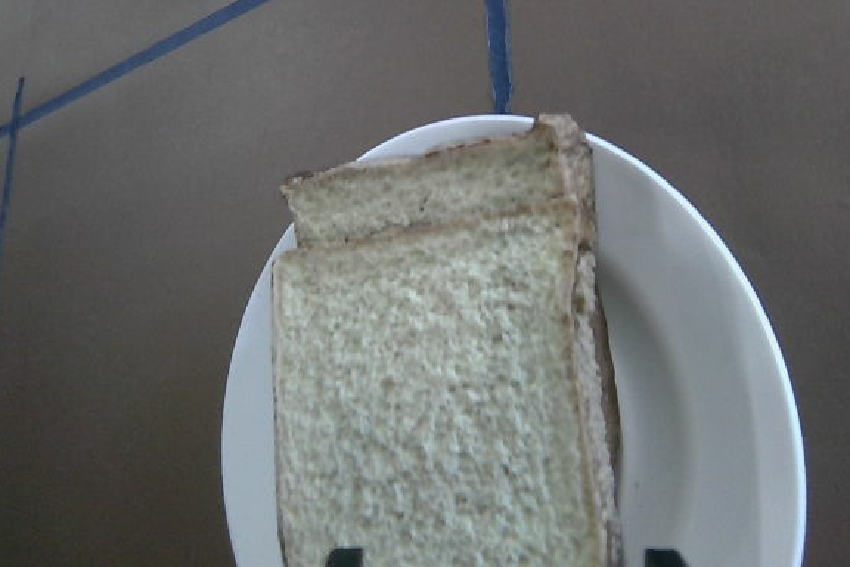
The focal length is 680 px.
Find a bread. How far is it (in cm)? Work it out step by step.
Position in the image: (439, 437)
Edge pixels: (277, 412), (598, 380)
Size in pixels = √((598 − 277)² + (412 − 380)²) = 323 px
True size ≈ 9.5 cm
Distance from the camera = focal length × true size ÷ size in pixels = 680 × 9.5 ÷ 323 = 20.0 cm
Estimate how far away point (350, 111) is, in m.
0.308
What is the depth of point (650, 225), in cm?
18.8
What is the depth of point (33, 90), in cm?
49.6
